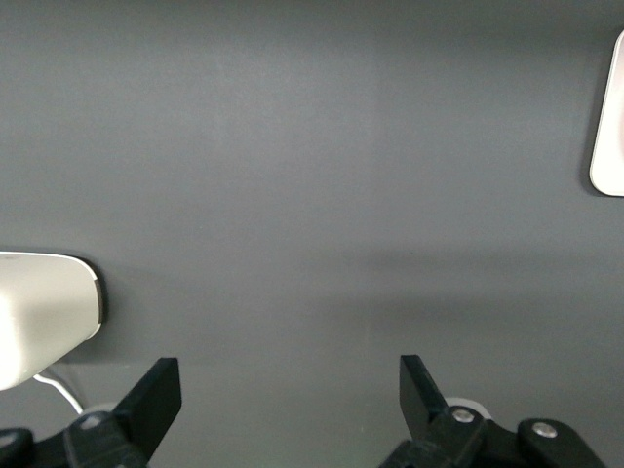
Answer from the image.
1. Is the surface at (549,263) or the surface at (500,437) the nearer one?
The surface at (500,437).
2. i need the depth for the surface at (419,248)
53.4cm.
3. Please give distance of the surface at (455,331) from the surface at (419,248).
14.0cm.
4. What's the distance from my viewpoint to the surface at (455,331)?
55.6cm.
